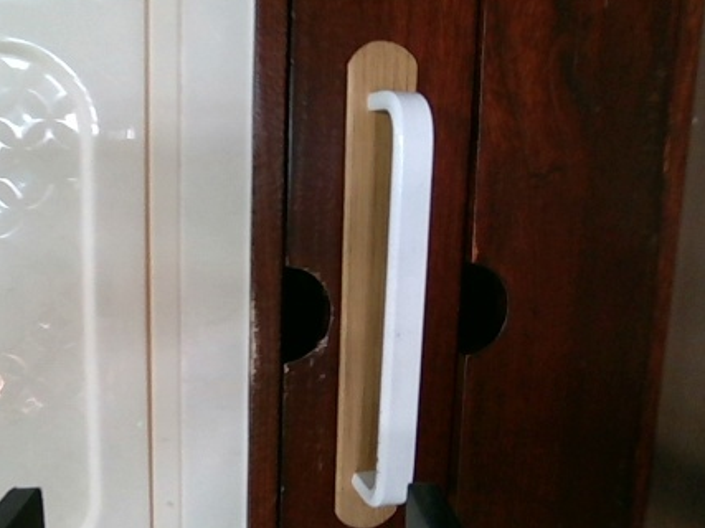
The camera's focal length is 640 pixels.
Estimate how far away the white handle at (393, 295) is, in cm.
24.6
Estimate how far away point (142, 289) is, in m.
0.250
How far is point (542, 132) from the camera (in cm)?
27.4
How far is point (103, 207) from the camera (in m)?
0.241
